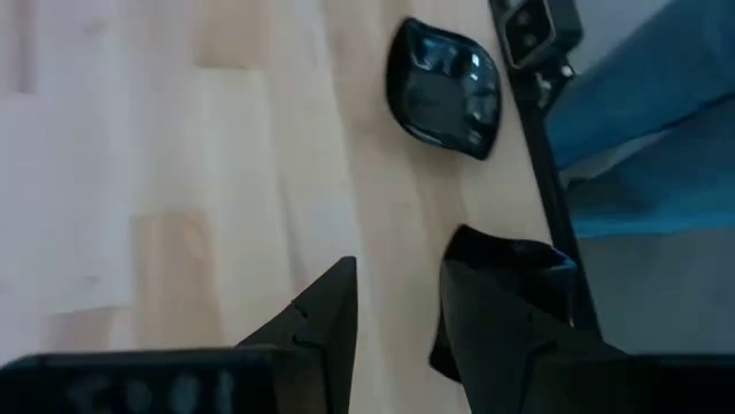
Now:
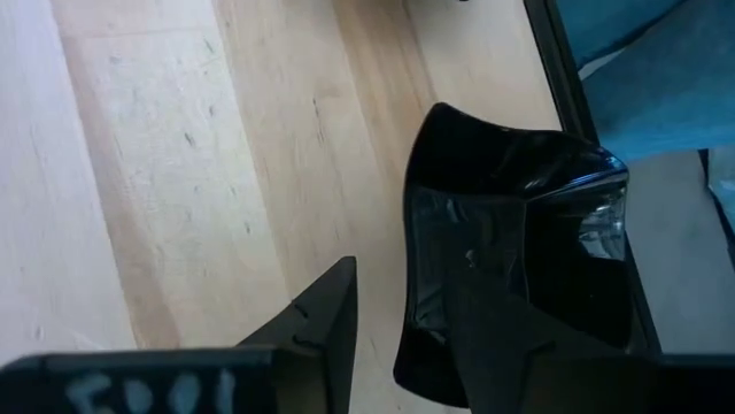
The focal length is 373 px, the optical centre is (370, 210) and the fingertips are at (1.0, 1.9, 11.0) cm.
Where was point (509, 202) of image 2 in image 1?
[508, 273]
